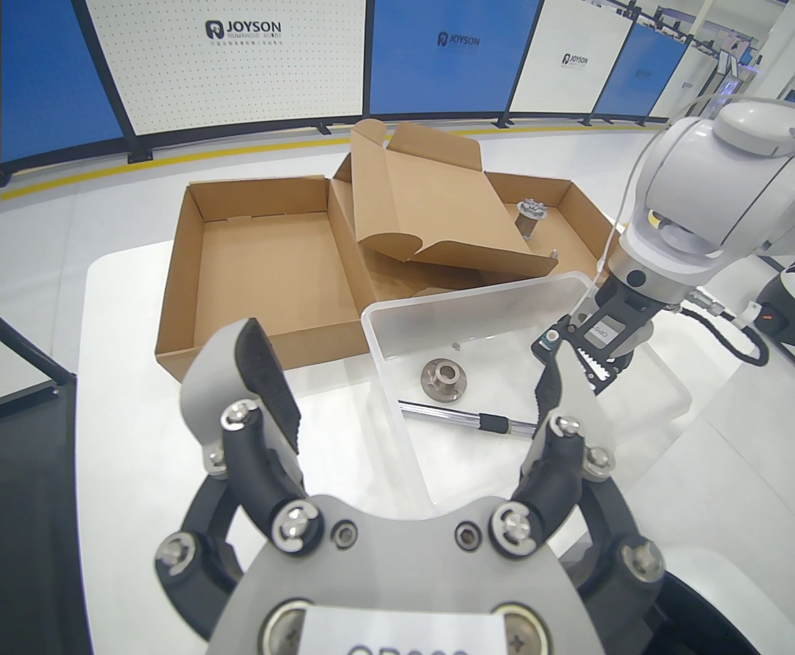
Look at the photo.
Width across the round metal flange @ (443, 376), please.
approx. 5.8 cm
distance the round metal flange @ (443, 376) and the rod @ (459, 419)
approx. 6.0 cm
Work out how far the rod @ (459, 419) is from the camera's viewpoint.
approx. 33.5 cm
